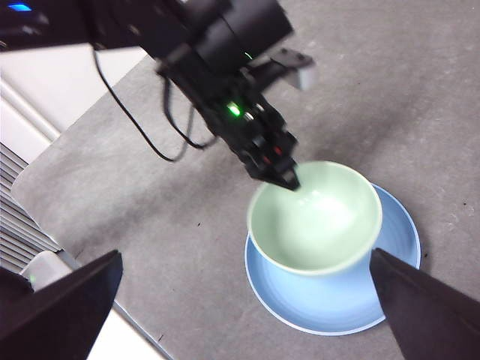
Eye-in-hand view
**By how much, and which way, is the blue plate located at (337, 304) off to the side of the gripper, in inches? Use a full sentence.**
In the left-right direction, the blue plate located at (337, 304) is displaced from the claw by 4.0 in to the right.

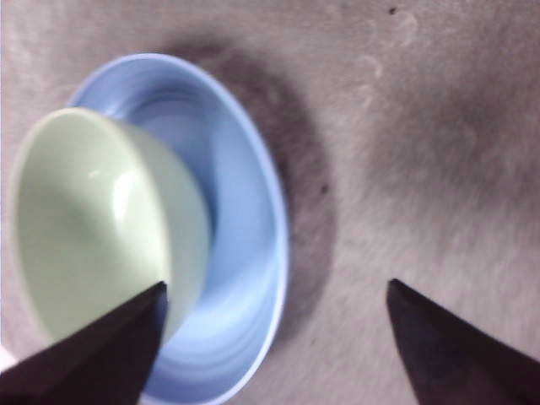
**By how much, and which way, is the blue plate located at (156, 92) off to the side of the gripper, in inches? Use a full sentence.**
In the left-right direction, the blue plate located at (156, 92) is displaced from the claw by 2.9 in to the left.

